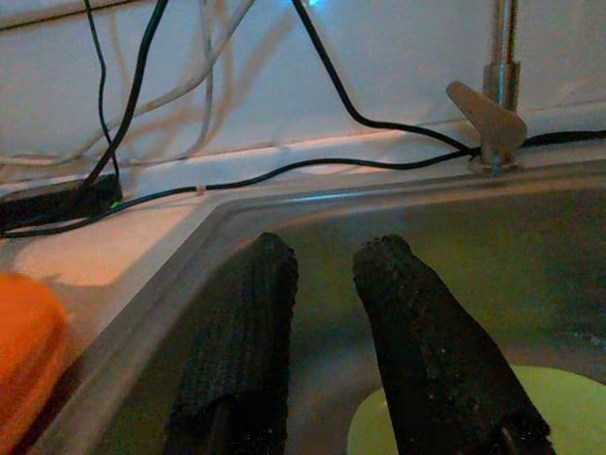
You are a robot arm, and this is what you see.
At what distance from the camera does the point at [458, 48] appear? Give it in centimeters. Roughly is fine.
34
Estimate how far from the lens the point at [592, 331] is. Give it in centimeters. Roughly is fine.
34
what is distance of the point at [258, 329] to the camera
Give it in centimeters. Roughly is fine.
7
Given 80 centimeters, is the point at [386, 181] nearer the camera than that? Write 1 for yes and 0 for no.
1
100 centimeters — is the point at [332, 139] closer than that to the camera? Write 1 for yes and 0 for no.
1
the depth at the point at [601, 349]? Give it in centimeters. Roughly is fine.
33
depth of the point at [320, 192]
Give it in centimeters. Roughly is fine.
35
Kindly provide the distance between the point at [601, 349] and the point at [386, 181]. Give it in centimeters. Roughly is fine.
24
